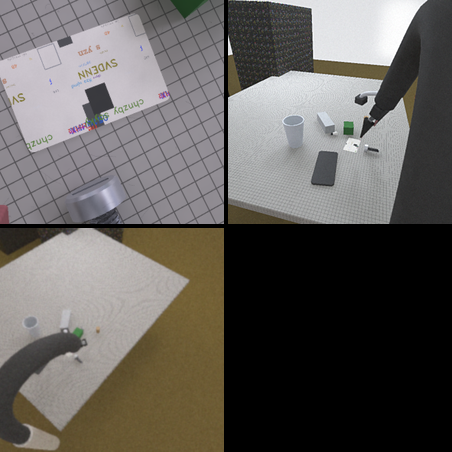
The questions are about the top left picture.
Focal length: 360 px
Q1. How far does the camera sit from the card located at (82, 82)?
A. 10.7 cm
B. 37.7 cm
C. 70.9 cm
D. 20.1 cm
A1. D

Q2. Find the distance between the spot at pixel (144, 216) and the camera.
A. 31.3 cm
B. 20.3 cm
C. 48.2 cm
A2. B

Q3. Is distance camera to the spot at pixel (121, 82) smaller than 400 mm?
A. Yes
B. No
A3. A

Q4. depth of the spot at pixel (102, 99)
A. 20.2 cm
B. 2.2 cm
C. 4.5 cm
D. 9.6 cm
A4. A

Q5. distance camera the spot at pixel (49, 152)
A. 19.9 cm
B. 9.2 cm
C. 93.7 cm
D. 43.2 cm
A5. A

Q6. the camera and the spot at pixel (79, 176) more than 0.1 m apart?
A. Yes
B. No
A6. A

